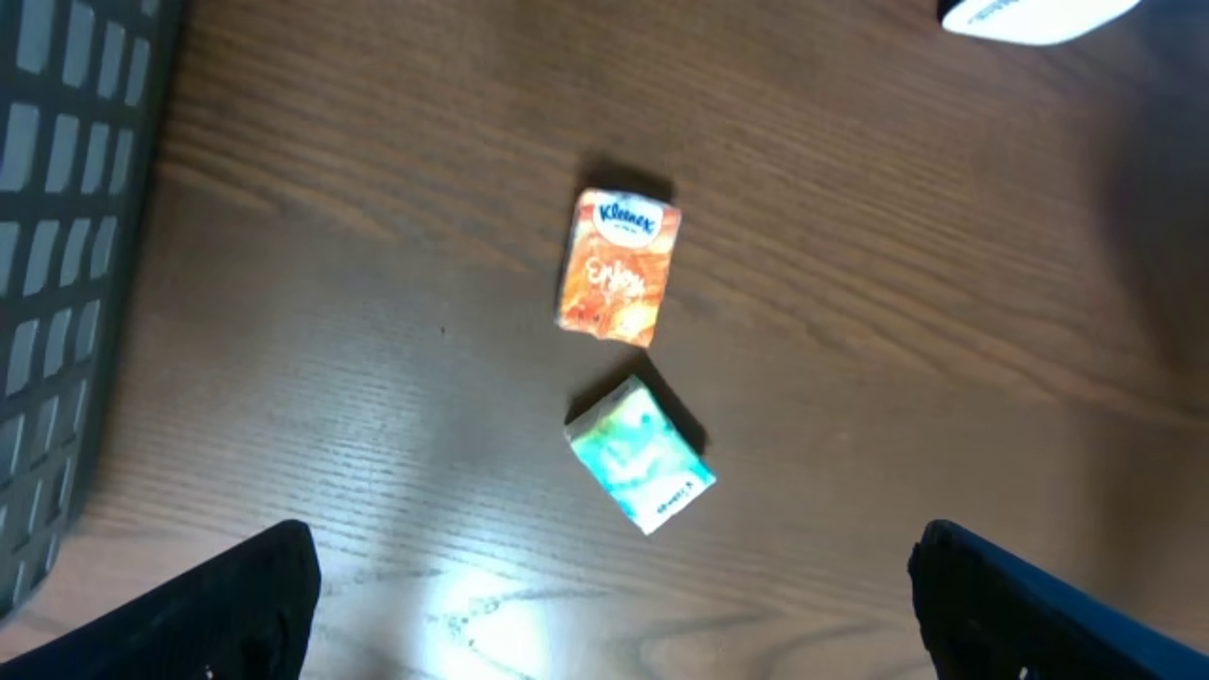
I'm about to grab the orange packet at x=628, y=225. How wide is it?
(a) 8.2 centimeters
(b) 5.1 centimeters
b
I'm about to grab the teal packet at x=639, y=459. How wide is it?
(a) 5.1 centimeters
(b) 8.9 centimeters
a
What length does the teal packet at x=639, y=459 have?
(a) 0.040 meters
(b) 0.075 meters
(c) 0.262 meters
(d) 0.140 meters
b
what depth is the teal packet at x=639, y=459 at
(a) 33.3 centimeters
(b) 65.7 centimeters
a
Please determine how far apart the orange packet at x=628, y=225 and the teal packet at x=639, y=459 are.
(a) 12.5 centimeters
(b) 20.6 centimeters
a
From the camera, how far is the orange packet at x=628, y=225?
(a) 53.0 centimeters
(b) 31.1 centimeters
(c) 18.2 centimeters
b
